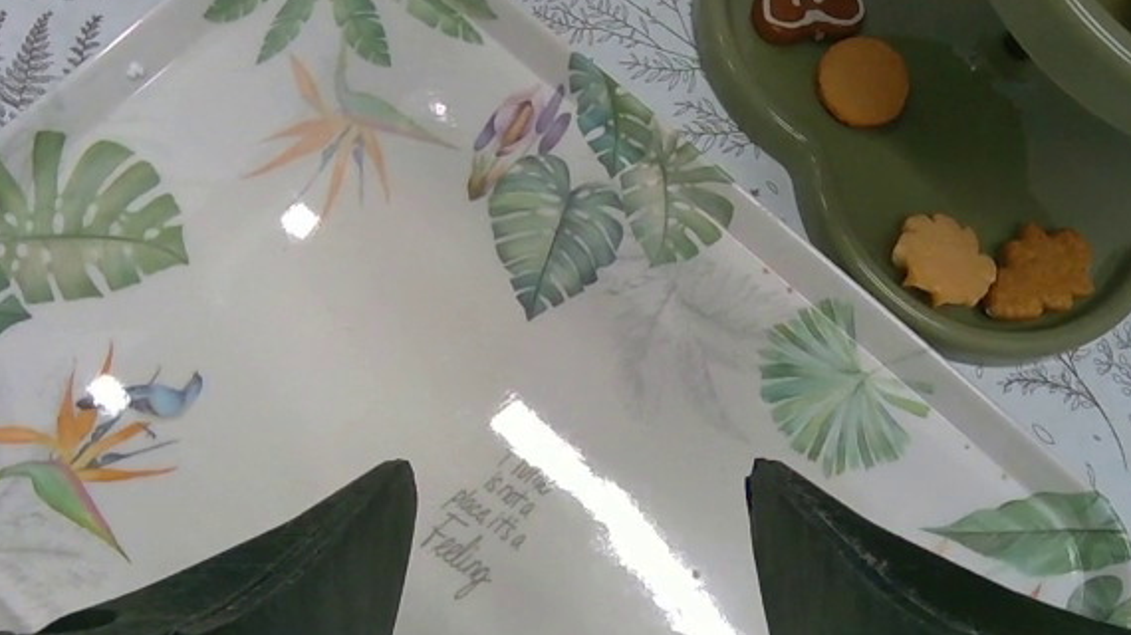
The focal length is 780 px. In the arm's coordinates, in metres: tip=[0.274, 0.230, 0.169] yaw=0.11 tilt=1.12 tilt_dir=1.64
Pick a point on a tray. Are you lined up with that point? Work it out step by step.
Tray: pixel (334, 225)
Going straight down, the gripper lands at: (550, 524)
Gap right in the picture ≈ -0.088 m
Gap up in the picture ≈ 0.115 m
Picture right, in the arm's axes = (cos(yaw), sin(yaw)) = (cos(0.11), sin(0.11)) = (0.994, 0.110)
Picture up, in the arm's axes = (-sin(yaw), cos(yaw)) = (-0.110, 0.994)
Move = gap right × picture right + gap up × picture up = -0.088 × (0.994, 0.110) + 0.115 × (-0.110, 0.994) = (-0.100, 0.105) m
Goal = tip + move = (0.274, 0.230) + (-0.100, 0.105) = (0.174, 0.335) m
Distance to move = √((-0.100)² + 0.105²) = 0.145 m
Lined up (within 0.02 m)? 0.145 ≥ 0.02, so no
